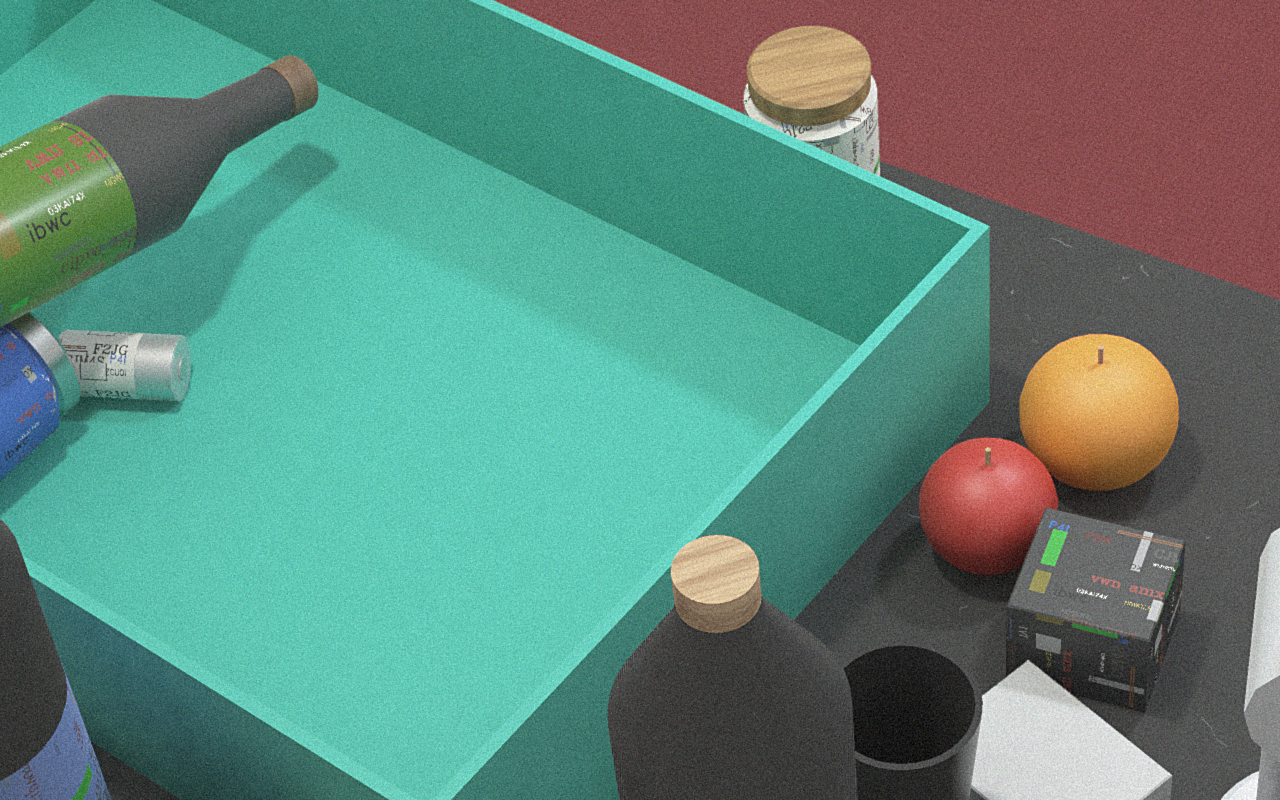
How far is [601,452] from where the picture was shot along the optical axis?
1.50 meters

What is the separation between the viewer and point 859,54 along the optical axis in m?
1.49

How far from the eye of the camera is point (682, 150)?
5.002 ft

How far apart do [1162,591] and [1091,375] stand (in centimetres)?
11.9

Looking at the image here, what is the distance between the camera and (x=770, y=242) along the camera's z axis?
5.011 ft

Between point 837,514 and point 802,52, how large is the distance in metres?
0.23

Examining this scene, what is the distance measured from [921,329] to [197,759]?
0.38 m

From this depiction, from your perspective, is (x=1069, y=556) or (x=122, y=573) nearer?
(x=1069, y=556)

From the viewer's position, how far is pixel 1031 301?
5.087 ft

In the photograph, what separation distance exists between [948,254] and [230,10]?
0.50 meters

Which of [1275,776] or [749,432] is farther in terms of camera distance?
[749,432]

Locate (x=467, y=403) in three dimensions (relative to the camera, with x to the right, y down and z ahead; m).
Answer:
(-0.086, 0.002, 1.532)

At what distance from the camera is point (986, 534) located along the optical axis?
1.40 meters

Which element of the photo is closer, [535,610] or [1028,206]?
[535,610]

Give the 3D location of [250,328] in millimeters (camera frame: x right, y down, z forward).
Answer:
(-199, -37, 1580)

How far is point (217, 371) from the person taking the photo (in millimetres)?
1561

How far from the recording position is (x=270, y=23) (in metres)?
1.70
